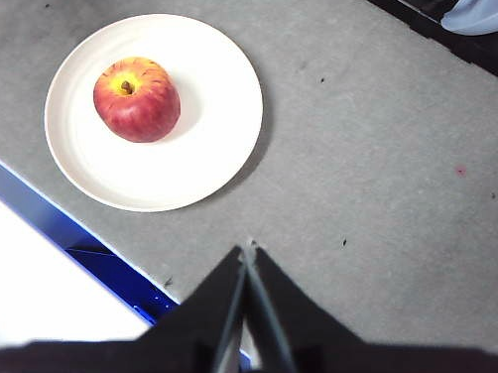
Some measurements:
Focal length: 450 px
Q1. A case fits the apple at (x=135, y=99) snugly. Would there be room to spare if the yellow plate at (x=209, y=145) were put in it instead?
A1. No

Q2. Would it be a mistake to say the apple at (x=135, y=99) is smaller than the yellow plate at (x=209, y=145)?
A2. No

